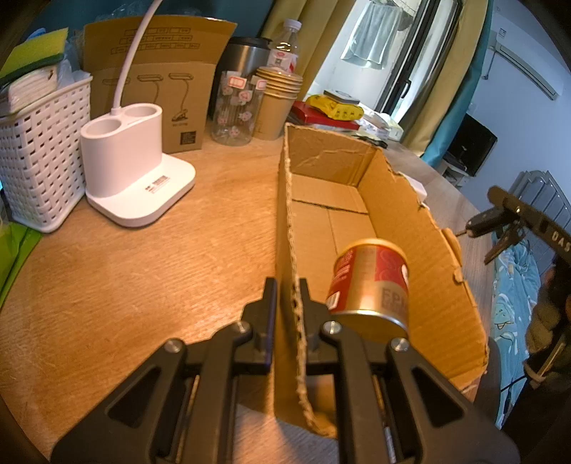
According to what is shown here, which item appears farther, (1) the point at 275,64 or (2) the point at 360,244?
(1) the point at 275,64

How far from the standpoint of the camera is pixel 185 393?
5.5 cm

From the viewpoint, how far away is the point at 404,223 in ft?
0.607

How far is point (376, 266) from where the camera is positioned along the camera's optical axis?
0.118 meters

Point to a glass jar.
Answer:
[236,107]

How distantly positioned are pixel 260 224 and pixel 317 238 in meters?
0.054

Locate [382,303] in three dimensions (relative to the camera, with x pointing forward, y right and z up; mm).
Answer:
(98, 50, -37)

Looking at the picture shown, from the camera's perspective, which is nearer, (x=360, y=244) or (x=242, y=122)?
(x=360, y=244)

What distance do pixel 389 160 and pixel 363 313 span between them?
46.7cm

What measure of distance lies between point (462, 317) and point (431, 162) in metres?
1.149

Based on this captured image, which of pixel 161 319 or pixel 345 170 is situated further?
pixel 345 170

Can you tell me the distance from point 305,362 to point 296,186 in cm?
20.8

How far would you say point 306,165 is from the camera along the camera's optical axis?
0.260m

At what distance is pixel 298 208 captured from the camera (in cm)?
22.4

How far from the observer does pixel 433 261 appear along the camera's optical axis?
0.142 metres

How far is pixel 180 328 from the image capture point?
0.114 m

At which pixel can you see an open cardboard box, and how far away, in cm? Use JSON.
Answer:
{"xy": [403, 221], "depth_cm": 18.6}

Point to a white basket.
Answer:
(43, 157)

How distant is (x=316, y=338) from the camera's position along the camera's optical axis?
73mm

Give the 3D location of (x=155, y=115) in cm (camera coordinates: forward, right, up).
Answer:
(15.7, -12.0, 10.7)
